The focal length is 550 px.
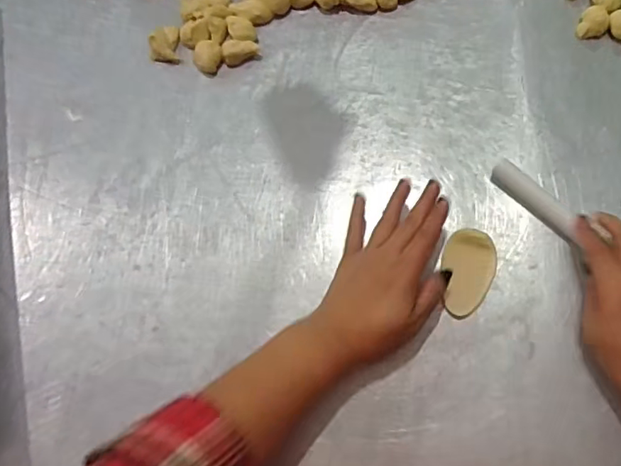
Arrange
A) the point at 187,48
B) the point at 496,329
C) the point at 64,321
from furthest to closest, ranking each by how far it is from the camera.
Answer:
the point at 187,48 > the point at 64,321 > the point at 496,329

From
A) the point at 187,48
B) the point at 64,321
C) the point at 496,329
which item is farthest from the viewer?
the point at 187,48

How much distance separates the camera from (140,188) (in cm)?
56.4

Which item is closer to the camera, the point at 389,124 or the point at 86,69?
the point at 389,124

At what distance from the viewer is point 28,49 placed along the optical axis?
632 millimetres

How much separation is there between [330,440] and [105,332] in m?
0.22

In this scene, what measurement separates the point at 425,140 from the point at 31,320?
1.313 feet

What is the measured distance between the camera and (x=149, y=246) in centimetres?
54.5

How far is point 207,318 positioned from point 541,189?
0.33 metres

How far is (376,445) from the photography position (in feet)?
1.53

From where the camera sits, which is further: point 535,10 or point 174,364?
point 535,10

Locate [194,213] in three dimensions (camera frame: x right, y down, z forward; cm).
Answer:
(-10.8, -2.2, 54.8)

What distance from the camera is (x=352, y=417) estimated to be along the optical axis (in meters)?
0.48

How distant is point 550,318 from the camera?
473 mm

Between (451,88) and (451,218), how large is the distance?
14.3 cm

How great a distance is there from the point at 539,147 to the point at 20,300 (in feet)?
1.66

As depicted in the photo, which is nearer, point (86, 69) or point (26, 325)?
point (26, 325)

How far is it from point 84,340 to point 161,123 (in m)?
0.22

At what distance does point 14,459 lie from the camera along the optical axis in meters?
0.51

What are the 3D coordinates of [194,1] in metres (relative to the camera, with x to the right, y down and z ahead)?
(-0.125, -0.256, 0.595)

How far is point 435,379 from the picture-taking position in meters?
0.48

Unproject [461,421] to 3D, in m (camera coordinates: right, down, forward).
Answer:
(0.128, 0.154, 0.466)

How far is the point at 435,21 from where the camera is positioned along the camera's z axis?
577 millimetres
